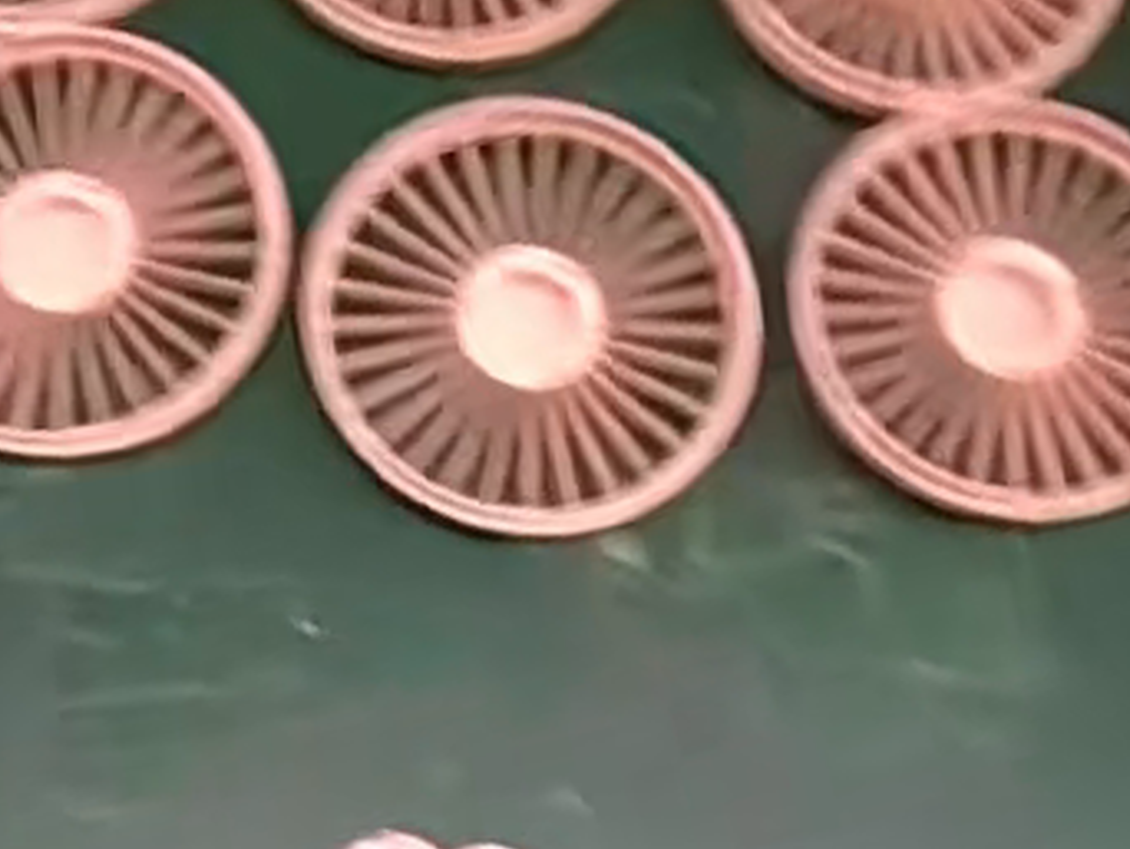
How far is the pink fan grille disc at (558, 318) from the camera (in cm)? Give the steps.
Endpoints: (294, 312), (763, 312)
Real size ≈ 9.4 cm
Apparent size = 763 − 294 = 469 px
Focal length ≈ 1920 px
Distance from the camera = focal length × real size ÷ apparent size = 1920 × 9.4 ÷ 469 = 38.5 cm
